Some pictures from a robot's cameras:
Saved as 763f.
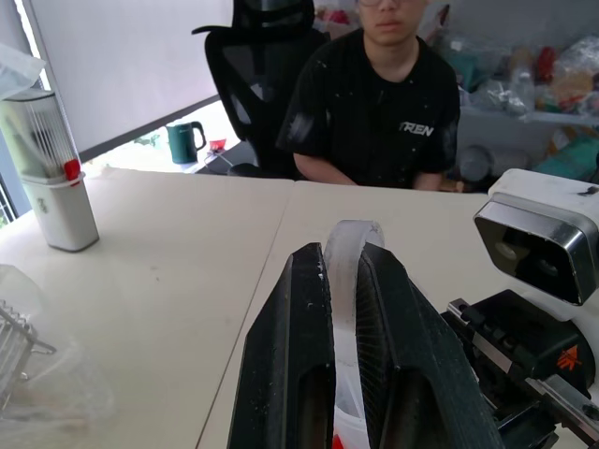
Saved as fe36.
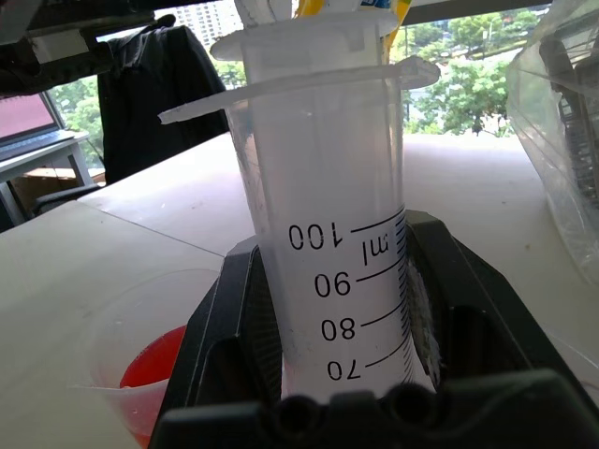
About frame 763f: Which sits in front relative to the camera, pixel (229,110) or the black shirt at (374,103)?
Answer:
black shirt at (374,103)
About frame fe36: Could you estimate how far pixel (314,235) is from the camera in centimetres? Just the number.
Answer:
7.2
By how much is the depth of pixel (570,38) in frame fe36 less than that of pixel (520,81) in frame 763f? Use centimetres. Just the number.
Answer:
104.6
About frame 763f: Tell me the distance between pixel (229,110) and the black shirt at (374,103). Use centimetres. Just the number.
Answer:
43.7
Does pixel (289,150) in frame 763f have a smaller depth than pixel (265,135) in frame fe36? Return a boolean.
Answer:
False
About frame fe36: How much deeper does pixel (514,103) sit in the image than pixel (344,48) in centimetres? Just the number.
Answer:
22.8
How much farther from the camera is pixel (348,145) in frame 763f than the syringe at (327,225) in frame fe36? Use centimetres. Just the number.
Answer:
87.7
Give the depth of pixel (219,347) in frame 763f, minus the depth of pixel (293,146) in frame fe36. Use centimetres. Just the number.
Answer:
27.5
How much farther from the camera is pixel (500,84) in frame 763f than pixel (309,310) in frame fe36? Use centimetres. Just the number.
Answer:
124.4
